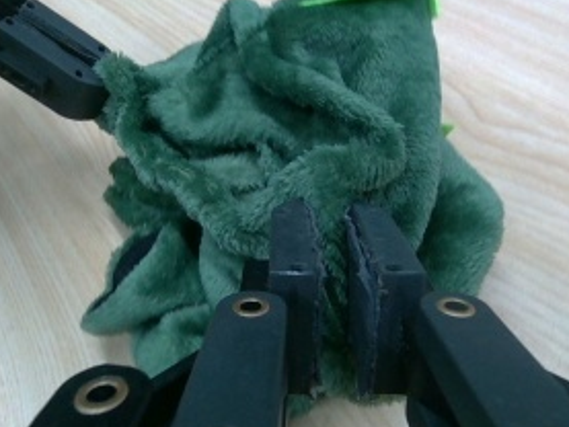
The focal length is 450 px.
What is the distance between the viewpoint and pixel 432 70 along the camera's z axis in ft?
0.38

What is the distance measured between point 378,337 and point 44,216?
19.7cm

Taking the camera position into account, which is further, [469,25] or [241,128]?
[469,25]

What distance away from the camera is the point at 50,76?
0.16 m

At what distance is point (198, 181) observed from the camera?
12.8 cm

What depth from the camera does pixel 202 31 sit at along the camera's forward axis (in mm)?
287

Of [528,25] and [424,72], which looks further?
[528,25]

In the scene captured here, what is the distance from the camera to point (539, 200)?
0.575ft

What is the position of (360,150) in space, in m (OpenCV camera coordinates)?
(0.018, -0.015, 0.107)

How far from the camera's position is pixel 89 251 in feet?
0.66

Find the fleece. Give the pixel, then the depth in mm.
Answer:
(305, 115), 124 mm

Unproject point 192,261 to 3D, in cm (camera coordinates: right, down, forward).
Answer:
(-3.3, 1.7, 16.1)

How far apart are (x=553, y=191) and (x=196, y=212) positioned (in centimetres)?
14.2

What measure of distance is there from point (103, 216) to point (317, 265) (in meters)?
0.16

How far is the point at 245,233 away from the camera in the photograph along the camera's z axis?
0.11 metres

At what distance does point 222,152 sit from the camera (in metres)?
0.15

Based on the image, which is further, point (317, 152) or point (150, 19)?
point (150, 19)

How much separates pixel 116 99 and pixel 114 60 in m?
0.01
